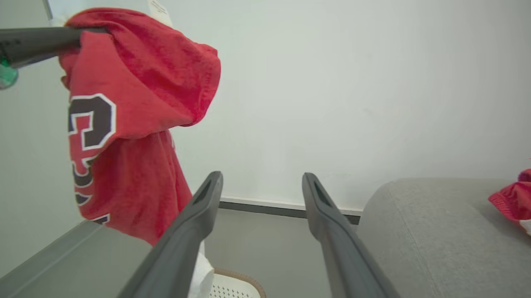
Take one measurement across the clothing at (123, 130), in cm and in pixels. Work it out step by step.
Real span ~ 20.3 cm
Opposite edges: (102, 223), (150, 17)
Apparent span = sqrt((150 - 102)**2 + (223 - 17)**2) = 212 px
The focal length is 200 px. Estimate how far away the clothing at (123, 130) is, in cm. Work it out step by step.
Depth = focal length * real span / apparent span = 200 * 20.3 / 212 = 19.2 cm
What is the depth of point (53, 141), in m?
0.670
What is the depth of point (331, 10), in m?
0.537
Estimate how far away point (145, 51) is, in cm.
18.8
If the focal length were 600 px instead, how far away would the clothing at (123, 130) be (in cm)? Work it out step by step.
Depth = focal length * real span / apparent span = 600 * 20.3 / 212 = 57.5 cm
